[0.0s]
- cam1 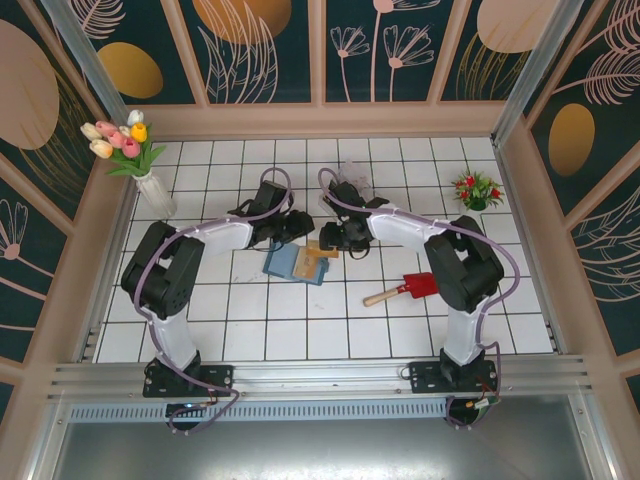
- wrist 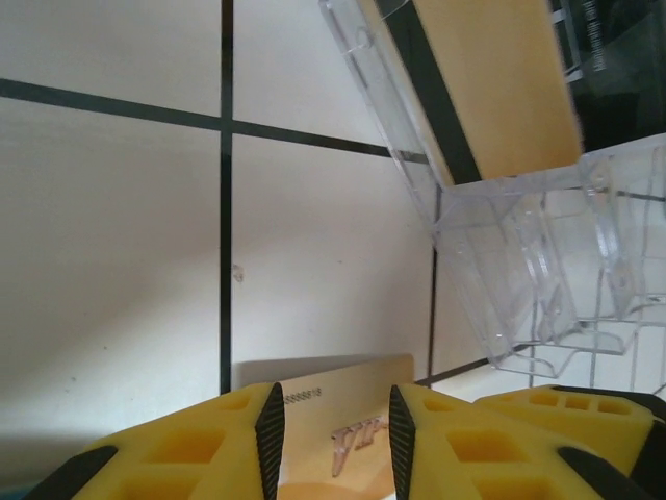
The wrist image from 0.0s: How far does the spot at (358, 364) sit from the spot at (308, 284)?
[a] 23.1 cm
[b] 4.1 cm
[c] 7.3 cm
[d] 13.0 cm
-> b
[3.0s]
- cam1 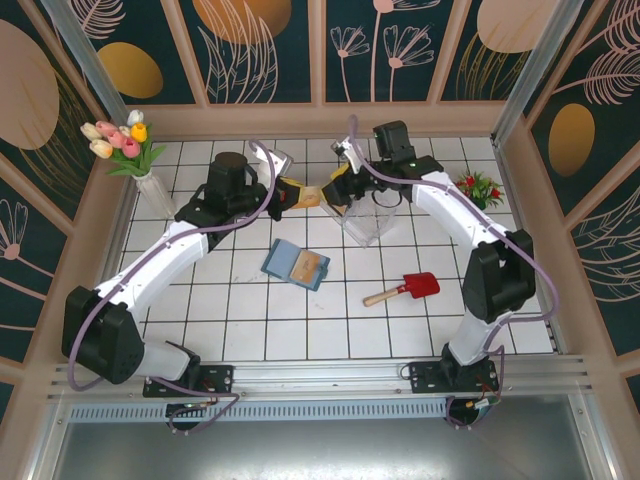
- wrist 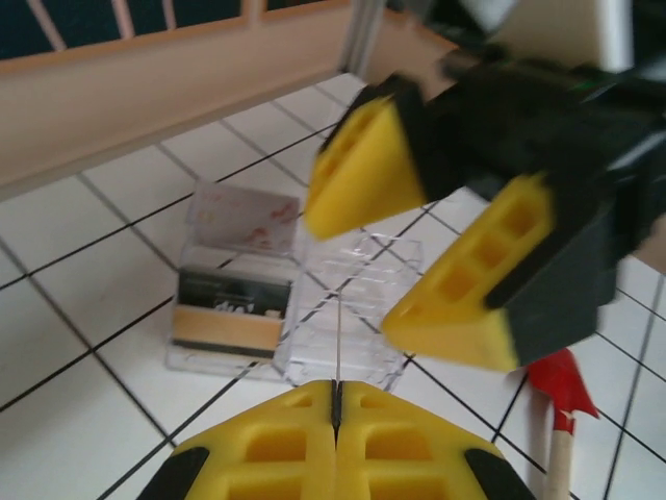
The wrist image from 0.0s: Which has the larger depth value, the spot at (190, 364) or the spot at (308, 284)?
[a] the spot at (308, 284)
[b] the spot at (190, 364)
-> a
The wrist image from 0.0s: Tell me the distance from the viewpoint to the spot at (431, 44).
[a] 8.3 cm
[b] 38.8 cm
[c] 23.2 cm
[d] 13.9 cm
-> d
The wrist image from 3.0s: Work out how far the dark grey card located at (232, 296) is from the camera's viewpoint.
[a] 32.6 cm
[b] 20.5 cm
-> a
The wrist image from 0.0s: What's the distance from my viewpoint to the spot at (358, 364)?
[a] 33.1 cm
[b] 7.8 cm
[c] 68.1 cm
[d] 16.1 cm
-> d
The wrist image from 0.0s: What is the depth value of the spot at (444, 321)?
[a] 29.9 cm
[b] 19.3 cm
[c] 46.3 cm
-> b
